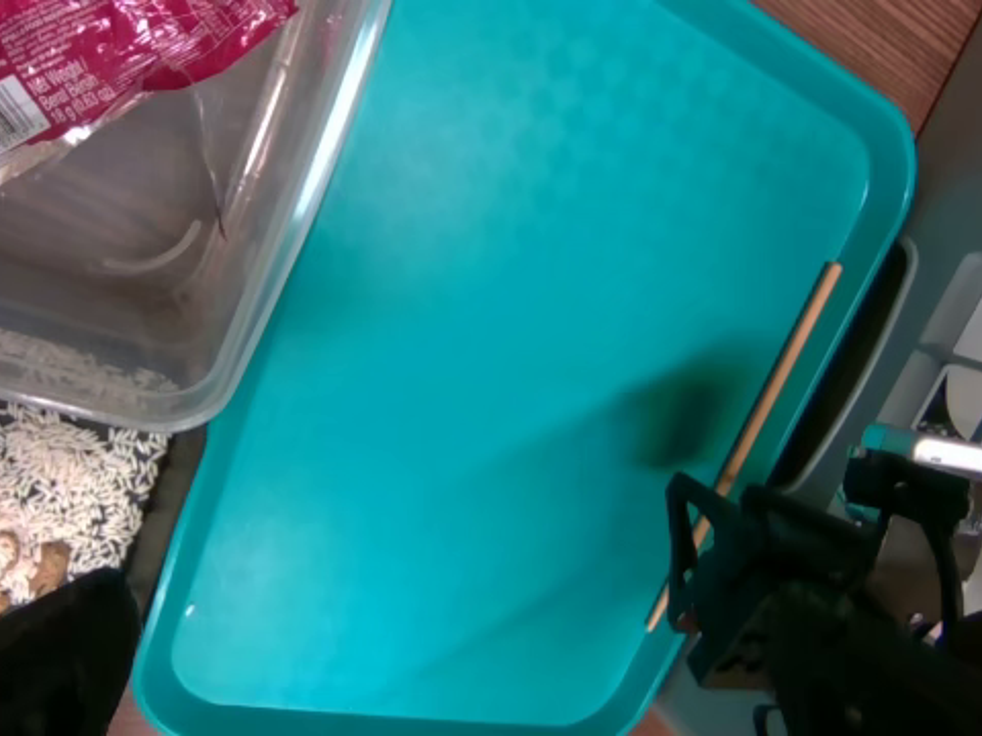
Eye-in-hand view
> To aim at the teal plastic tray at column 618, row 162, where should the TCP go, across and up or down?
77 mm to the right and 23 mm up
> What forward distance along the gripper's pointing direction separates the fingertips from the thin wooden chopstick?
279 mm
> From the fingertips, how far forward (along the gripper axis) is the teal plastic tray?
249 mm
> which way to nudge the arm for the thin wooden chopstick, left or right
right
